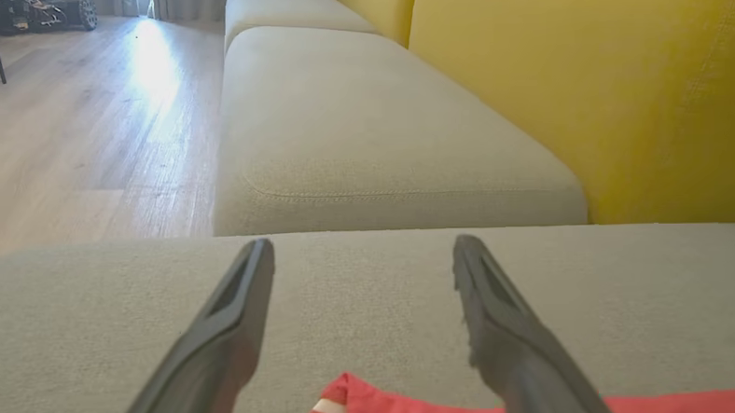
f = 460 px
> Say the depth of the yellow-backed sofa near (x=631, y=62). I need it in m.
The depth is 0.683 m.
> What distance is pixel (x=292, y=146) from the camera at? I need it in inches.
About 26.0 in from the camera.
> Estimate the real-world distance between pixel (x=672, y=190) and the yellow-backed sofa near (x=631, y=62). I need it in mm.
About 202 mm, straight-line.
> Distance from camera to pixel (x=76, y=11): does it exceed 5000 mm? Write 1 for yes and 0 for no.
0
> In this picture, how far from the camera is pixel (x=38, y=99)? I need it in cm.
Roughly 165.8 cm.
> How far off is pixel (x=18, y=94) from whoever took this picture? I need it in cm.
Pixel (x=18, y=94) sits about 168.4 cm away.
